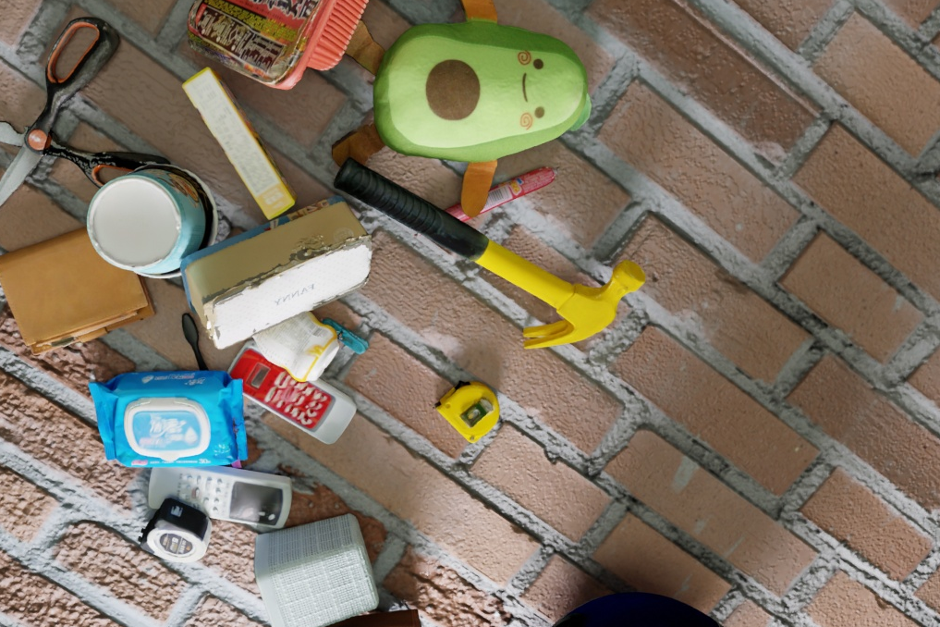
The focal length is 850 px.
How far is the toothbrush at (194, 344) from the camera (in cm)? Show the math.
Edge pixels: (185, 313), (236, 467)
Real span parallel to the image plane ≈ 16.8 cm
Span in pixels = √((236 − 185)² + (467 − 313)²) = 162 px
Distance = focal length × real span ÷ span in pixels = 850 × 16.8 ÷ 162 = 88.1 cm
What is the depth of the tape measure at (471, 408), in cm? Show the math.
Edge pixels: (451, 388), (491, 429)
Real span parallel to the image plane ≈ 6.0 cm
Span in pixels = √((491 − 451)² + (429 − 388)²) = 57 px
Distance = focal length × real span ÷ span in pixels = 850 × 6.0 ÷ 57 = 89.5 cm
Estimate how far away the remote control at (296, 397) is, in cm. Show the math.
Edge pixels: (234, 358), (348, 425)
Real span parallel to the image plane ≈ 13.6 cm
Span in pixels = √((348 − 234)² + (425 − 358)²) = 132 px
Distance = focal length × real span ÷ span in pixels = 850 × 13.6 ÷ 132 = 87.6 cm
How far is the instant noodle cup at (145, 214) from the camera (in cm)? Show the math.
Edge pixels: (85, 220), (221, 220)
Real span parallel to the image plane ≈ 12.1 cm
Span in pixels = 221 − 85 = 136 px
Distance = focal length × real span ÷ span in pixels = 850 × 12.1 ÷ 136 = 75.6 cm
